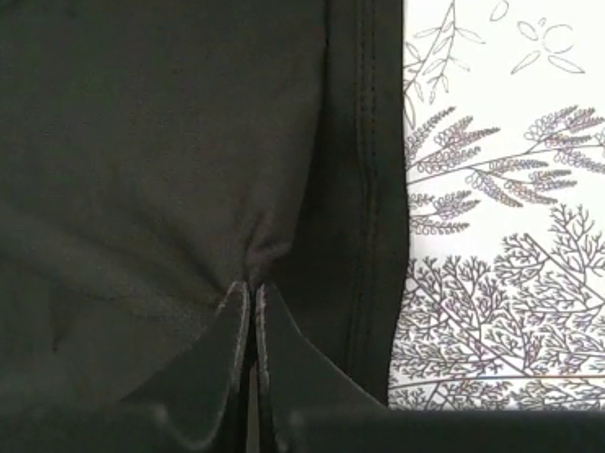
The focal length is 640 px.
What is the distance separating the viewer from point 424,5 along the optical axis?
0.612ft

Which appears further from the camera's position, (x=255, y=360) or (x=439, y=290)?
(x=439, y=290)

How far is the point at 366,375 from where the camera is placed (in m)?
0.210

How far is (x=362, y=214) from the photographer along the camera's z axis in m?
0.200

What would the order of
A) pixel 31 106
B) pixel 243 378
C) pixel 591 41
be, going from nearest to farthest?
pixel 243 378 < pixel 591 41 < pixel 31 106

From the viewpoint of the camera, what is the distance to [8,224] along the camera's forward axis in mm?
234

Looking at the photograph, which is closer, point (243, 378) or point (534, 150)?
point (243, 378)

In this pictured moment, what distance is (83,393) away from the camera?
0.248 m

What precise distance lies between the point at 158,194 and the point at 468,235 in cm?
10.0

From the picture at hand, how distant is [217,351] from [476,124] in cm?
11.9

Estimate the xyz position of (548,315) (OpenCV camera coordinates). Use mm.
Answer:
(72, 26, 194)

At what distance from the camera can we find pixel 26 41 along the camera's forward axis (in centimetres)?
21.8

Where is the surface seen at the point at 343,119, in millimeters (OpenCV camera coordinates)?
(12, -33, 197)

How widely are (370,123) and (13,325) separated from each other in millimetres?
163

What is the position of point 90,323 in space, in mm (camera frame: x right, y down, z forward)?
(-81, 37, 240)

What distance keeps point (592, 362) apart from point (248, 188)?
11.5 cm

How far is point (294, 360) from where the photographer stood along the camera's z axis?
98 millimetres

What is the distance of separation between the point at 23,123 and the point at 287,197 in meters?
0.103

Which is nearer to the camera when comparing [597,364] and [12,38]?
[597,364]

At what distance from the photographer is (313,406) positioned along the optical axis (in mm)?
80

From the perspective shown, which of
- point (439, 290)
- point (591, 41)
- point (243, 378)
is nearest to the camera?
point (243, 378)

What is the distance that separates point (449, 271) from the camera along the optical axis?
7.85 inches
